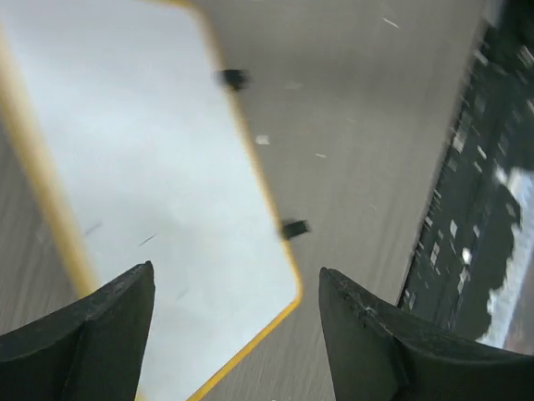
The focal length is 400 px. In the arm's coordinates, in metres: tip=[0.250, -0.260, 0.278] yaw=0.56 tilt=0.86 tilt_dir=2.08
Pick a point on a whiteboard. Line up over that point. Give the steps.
Whiteboard: at (101, 67)
Where the gripper would land: (225, 246)
Offset right in the image: about -0.079 m
Offset up in the image: about 0.115 m
Image right, in the arm's axes = (cos(yaw), sin(yaw)) = (cos(0.56), sin(0.56)) = (0.847, 0.531)
Image up, in the arm's axes = (-sin(yaw), cos(yaw)) = (-0.531, 0.847)
Move = offset right * image right + offset up * image up = -0.079 * (0.847, 0.531) + 0.115 * (-0.531, 0.847) = (-0.128, 0.055) m
New position = tip + move = (0.250, -0.260) + (-0.128, 0.055) = (0.122, -0.205) m
Distance to move = sqrt((-0.128)^2 + 0.055^2) = 0.139 m
Lined up before moving (within 0.02 m)? 0.139 >= 0.02, so no
